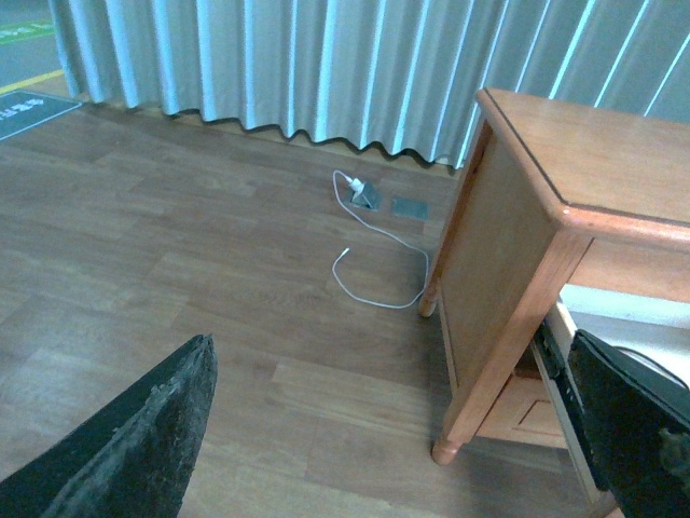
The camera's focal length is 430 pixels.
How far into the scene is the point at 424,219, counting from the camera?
1400 mm
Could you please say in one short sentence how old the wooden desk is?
I'm afraid I can't tell the desk's age from this photo.
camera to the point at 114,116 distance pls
1662 mm
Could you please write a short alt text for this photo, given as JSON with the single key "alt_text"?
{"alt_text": "A robot gripper's view of a wood-look floor with a white cable lying on it, beside a wooden desk with an open drawer."}
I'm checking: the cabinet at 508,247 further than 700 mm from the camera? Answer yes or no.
No
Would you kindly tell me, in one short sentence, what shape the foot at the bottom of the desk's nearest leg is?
The foot is rounded, like a small knob.
